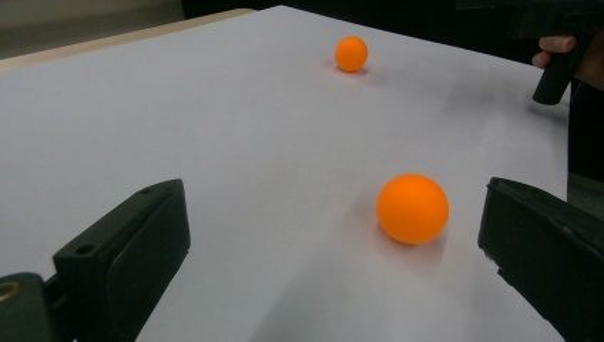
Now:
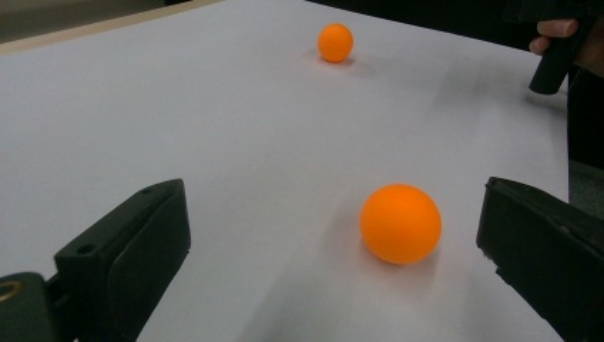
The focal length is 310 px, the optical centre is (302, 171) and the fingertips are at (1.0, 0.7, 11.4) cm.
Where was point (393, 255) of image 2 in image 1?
[407, 236]
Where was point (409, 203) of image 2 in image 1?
[421, 189]
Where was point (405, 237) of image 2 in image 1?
[417, 218]
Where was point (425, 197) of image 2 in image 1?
[435, 185]
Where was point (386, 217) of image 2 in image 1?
[400, 201]
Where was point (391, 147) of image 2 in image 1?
[402, 148]
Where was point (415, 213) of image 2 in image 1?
[426, 198]
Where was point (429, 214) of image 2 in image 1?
[439, 200]
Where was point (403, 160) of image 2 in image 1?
[414, 159]
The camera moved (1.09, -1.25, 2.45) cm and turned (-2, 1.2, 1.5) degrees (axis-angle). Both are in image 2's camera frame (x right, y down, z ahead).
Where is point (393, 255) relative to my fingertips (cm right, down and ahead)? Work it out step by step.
Match in image 1: (407, 236)
Lens distortion: small
Corrected for the turn = (407, 236) rotated by (2, -1.2, -1.5) degrees = (401, 222)
Disparity in y = 222 - 255 = -33 px
Pixels from centre = 222 - 171 = 51 px
Depth = (focal length × move down - pixels from centre × move ahead) / disparity = (310 × (-1.25) - 51 × 2.45) / (-33) = (-387.5 - 124.95) / (-33) = -512.45 / (-33) = 15.5 cm
Right of the camera = (x - centre x) × depth / focal length = (393 - 302) × 15.5 / 310 = 4.5 cm
Down from the camera = (y - centre y) × depth / focal length = (255 - 171) × 15.5 / 310 = 4.2 cm
From the fingertips = (right, down, depth) - fingertips = (4.5, 4.2, 15.5) - (1.0, 0.7, 11.4) = (3.5, 3.5, 4.1) cm
Between the fingers? no
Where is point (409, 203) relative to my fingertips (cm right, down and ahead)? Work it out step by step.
Match in image 1: (421, 189)
Lens distortion: small
Corrected for the turn = (421, 189) rotated by (2, -1.2, -1.5) degrees = (414, 175)
Disparity in y = 175 - 203 = -28 px
Pixels from centre = 175 - 171 = 4 px
Depth = (focal length × move down - pixels from centre × move ahead) / disparity = (310 × (-1.25) - 4 × 2.45) / (-28) = (-387.5 - 9.8) / (-28) = -397.3 / (-28) = 14.2 cm
Right of the camera = (x - centre x) × depth / focal length = (409 - 302) × 14.2 / 310 = 4.9 cm
Down from the camera = (y - centre y) × depth / focal length = (203 - 171) × 14.2 / 310 = 1.5 cm
From the fingertips = (right, down, depth) - fingertips = (4.9, 1.5, 14.2) - (1.0, 0.7, 11.4) = (3.9, 0.8, 2.8) cm
Between the fingers? no
